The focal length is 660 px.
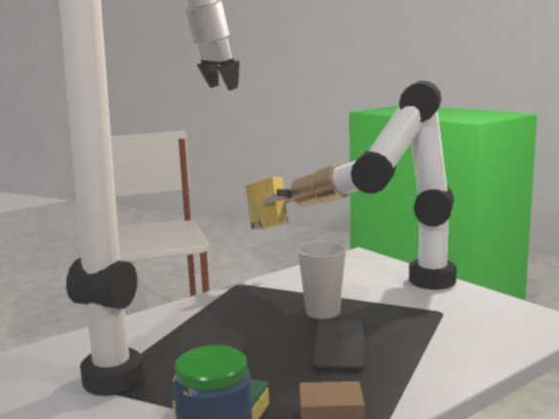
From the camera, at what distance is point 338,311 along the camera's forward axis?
110.8 centimetres

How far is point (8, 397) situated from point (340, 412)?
0.453 m

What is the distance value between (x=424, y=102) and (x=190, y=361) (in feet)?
2.123

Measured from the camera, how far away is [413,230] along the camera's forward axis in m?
2.234

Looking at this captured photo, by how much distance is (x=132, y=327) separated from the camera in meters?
1.088

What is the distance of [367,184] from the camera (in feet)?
3.636

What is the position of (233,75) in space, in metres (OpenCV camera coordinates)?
(-0.081, -0.236, 1.157)

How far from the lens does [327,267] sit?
1.063 m

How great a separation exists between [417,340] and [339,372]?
0.156 meters

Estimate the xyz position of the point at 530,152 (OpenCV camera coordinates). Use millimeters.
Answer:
(812, -185, 2138)

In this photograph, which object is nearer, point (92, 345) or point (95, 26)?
point (95, 26)

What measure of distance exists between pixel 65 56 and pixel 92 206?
18.7 centimetres

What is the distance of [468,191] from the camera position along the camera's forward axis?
2.022m

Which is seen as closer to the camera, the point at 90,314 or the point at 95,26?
the point at 95,26

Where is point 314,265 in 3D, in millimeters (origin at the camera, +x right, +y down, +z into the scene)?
(57, 91, 1064)

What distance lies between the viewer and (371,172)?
3.611 ft

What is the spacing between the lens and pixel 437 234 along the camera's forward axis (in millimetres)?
1192

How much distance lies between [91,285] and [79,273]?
1.00 inches

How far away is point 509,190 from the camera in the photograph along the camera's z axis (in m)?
2.103

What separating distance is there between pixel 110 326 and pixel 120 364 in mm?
58
